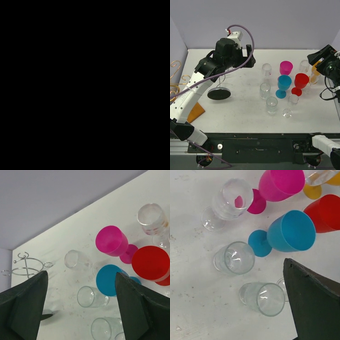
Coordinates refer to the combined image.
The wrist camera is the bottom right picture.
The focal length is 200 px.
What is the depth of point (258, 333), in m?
0.505
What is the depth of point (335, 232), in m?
0.641
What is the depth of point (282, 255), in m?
0.566
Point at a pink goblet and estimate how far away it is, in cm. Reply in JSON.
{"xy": [281, 179], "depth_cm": 43.6}
